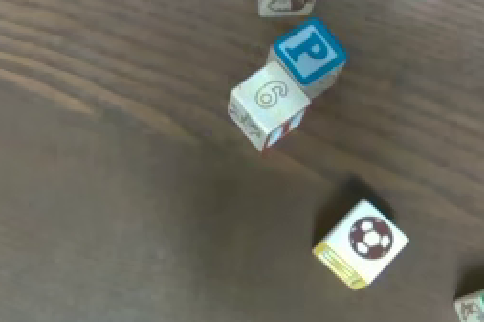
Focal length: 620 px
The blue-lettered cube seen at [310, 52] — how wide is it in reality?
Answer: 0.035 m
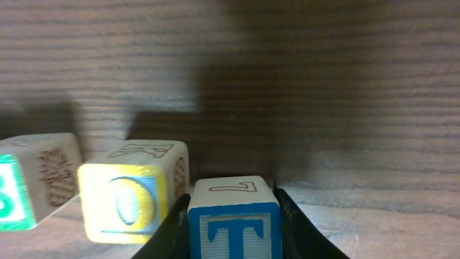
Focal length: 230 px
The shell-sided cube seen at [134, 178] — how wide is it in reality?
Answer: 0.037 m
